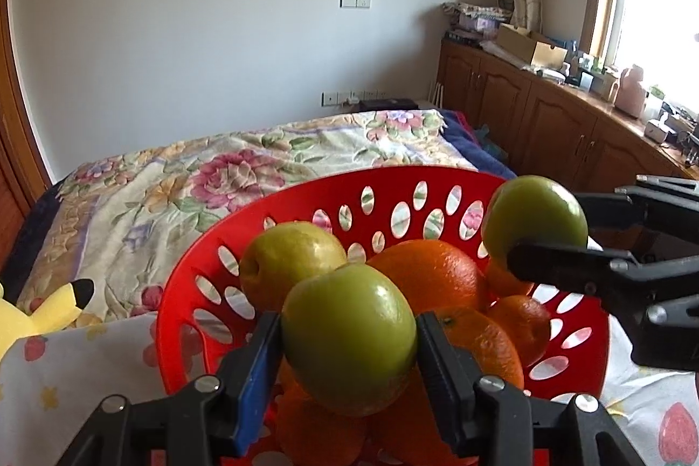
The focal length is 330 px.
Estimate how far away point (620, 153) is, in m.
0.926
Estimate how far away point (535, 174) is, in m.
1.405
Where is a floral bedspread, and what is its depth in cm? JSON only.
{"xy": [130, 211], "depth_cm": 73.4}
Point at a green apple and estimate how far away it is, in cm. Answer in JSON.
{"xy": [348, 326], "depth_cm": 9.5}
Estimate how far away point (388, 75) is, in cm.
185.2
